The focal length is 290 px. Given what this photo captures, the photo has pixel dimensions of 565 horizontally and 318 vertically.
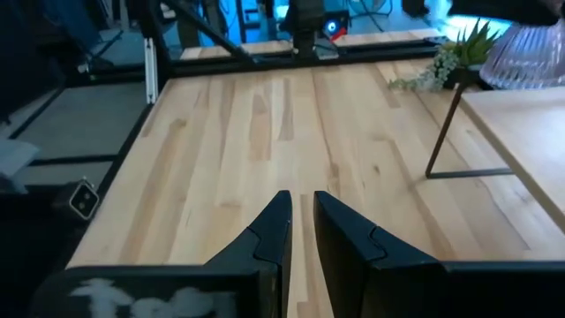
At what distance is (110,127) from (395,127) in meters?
0.59

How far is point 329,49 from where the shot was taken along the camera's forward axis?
73.8 cm

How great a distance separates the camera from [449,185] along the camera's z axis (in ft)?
1.40

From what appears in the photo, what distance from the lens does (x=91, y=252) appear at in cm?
39.3

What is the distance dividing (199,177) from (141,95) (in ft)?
1.16

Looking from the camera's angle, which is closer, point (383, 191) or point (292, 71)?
point (383, 191)

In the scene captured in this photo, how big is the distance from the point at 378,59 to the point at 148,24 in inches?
21.96

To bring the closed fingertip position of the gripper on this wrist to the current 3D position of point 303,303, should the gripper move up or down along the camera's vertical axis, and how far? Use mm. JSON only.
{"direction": "down", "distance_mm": 148}

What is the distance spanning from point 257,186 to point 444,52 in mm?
471

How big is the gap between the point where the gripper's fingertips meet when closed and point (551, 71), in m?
0.28

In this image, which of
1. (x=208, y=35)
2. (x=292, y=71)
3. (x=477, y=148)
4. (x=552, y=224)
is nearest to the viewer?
(x=552, y=224)

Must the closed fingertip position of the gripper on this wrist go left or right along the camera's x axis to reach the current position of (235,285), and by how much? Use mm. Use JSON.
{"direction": "left", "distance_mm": 16}

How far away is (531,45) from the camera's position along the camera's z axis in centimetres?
24.7

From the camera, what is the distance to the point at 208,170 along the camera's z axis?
493 mm

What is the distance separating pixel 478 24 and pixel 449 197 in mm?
356

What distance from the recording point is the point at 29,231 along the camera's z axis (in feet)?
1.40

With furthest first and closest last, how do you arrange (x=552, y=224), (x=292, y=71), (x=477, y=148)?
(x=292, y=71) > (x=477, y=148) > (x=552, y=224)

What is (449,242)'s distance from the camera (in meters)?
0.36

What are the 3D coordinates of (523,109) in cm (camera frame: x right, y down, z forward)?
(27.1, -5.3, 31.6)

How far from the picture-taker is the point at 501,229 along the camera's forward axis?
37.0 centimetres

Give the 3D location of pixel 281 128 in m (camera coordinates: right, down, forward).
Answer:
(0.000, -0.055, 0.561)

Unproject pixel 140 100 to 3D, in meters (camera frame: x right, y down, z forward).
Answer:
(-0.337, -0.136, 0.688)

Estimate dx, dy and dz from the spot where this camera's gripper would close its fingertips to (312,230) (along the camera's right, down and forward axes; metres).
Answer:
(0.033, 0.082, 0.284)

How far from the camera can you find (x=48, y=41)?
66.9cm

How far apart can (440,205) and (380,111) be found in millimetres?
236

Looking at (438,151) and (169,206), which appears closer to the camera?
(438,151)

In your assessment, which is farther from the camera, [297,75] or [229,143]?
[297,75]
